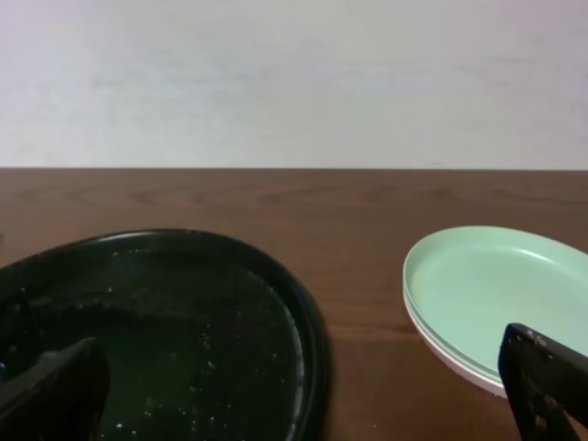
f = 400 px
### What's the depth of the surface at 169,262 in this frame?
Close to 419 mm.

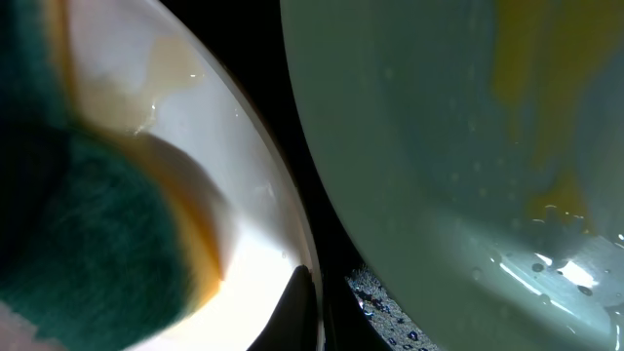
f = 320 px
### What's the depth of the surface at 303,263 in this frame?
Close to 96 mm.

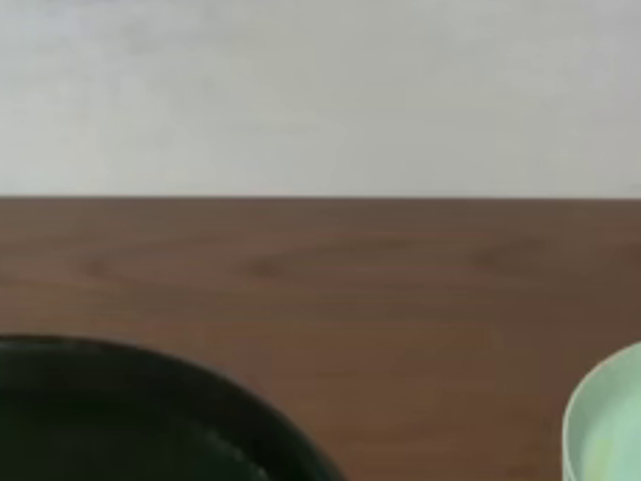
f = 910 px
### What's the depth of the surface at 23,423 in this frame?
Close to 404 mm.

